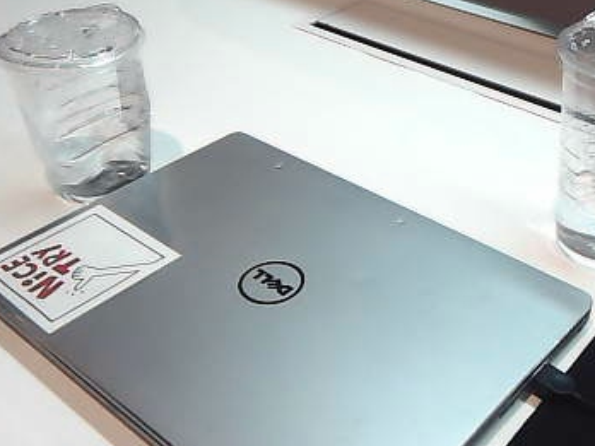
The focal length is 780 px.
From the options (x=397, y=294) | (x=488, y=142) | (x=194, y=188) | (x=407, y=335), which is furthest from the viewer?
(x=488, y=142)

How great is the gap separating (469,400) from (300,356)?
9.6cm

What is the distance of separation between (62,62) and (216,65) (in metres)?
0.280

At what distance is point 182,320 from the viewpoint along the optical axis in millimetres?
463

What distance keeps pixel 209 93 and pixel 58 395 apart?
36.8cm

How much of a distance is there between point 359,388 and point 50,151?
297 mm

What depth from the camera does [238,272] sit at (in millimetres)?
493

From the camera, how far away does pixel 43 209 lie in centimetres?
60.1

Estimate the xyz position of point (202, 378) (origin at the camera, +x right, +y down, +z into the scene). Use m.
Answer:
(-0.050, 0.083, 0.425)

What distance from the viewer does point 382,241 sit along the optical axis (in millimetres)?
506

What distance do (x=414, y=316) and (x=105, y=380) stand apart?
17.2 centimetres

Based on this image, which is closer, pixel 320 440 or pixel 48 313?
pixel 320 440

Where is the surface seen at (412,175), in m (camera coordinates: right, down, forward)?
(0.090, -0.038, 0.605)

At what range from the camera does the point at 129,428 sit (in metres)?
0.422

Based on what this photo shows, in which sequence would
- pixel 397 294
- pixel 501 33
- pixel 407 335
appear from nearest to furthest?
pixel 407 335 → pixel 397 294 → pixel 501 33

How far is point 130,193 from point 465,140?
271mm

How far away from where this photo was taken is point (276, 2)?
3.039 ft

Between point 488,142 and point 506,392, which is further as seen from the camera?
point 488,142

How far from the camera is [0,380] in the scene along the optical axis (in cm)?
46.1

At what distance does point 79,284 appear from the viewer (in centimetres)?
49.7

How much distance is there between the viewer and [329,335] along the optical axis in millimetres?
441

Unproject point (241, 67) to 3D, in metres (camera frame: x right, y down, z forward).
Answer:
(-0.054, -0.154, 0.785)

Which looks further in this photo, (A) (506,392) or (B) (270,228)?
(B) (270,228)
